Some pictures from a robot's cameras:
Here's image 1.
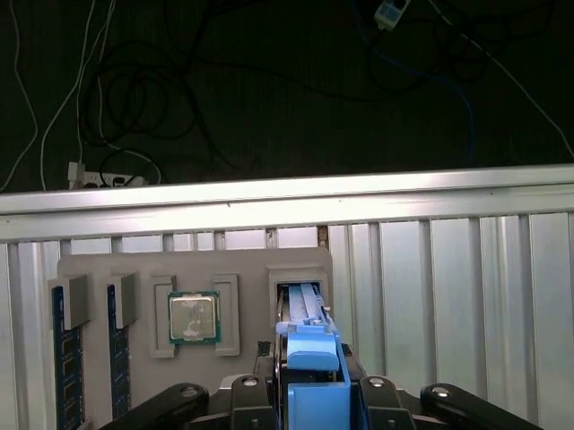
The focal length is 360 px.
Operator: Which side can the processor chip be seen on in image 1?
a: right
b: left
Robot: b
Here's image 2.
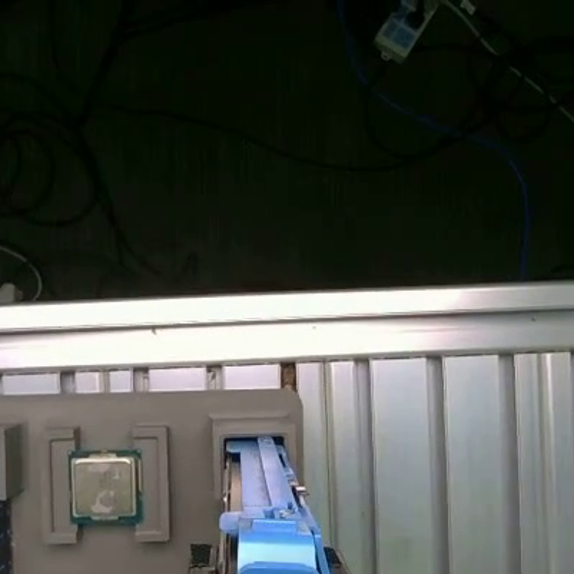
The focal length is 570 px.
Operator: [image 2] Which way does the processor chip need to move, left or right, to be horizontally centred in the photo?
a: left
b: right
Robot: b
